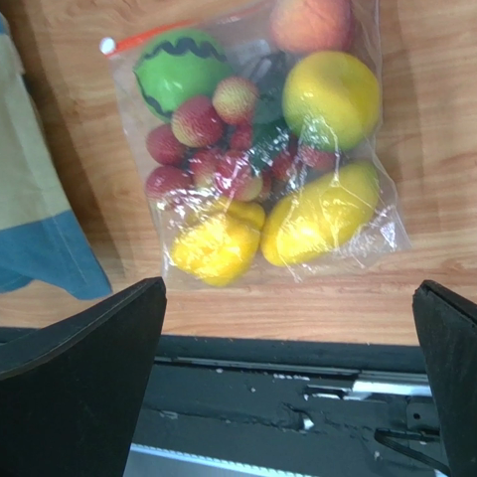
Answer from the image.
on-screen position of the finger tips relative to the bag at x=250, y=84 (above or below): below
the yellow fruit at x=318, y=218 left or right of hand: right
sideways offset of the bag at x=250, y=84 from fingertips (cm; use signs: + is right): -2.9
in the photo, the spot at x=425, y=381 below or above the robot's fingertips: below
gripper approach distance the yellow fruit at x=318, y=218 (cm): 13.9
